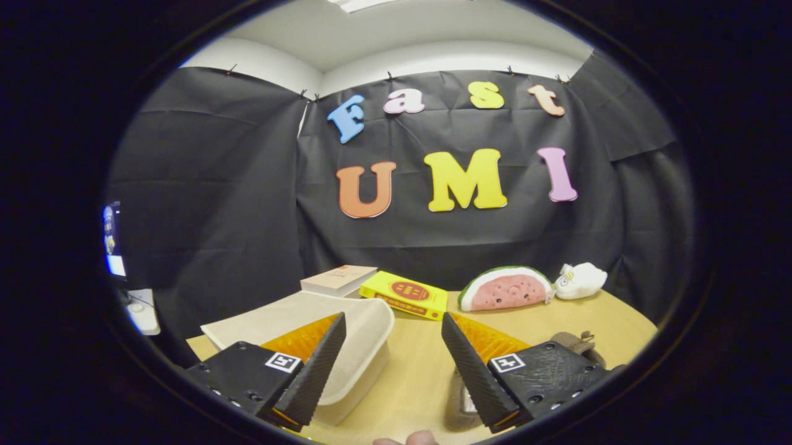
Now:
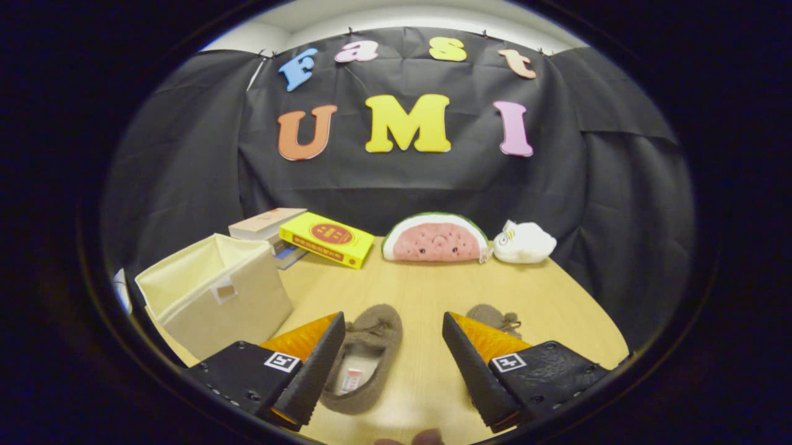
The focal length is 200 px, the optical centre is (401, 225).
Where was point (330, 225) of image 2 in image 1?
[407, 283]
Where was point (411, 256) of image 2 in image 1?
[488, 306]
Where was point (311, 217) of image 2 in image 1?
[386, 275]
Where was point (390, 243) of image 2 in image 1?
[468, 296]
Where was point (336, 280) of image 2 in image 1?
[422, 332]
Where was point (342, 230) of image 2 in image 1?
[418, 287]
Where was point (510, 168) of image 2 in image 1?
[559, 213]
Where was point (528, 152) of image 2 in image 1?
[573, 196]
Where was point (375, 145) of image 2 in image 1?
[437, 204]
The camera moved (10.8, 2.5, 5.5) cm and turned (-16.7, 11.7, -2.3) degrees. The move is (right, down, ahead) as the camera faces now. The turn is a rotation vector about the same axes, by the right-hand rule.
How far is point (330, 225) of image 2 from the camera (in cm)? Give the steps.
In image 1: (407, 283)
Lens distortion: too large to triangulate
Depth ≈ 60.4 cm
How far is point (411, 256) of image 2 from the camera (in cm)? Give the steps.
In image 1: (488, 306)
Lens distortion: too large to triangulate
Depth ≈ 53.2 cm
